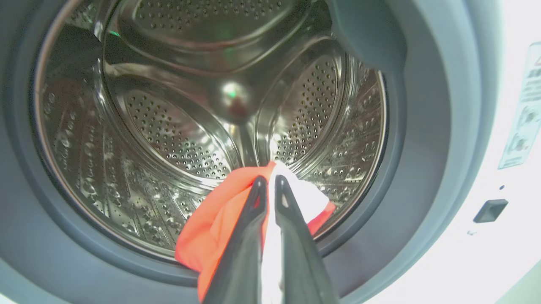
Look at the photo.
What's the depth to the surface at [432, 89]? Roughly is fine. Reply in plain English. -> 10 cm or so.
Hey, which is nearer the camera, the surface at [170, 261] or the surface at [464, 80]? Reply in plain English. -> Looks like the surface at [464, 80].
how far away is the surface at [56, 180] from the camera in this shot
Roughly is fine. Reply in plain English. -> Looks like 20 cm.
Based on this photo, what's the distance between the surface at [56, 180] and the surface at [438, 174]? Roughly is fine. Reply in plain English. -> 34 cm
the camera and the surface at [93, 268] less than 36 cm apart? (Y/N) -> Y
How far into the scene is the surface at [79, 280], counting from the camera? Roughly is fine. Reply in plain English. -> Its depth is about 18 cm.
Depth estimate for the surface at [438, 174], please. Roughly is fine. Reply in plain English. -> Approximately 13 cm.
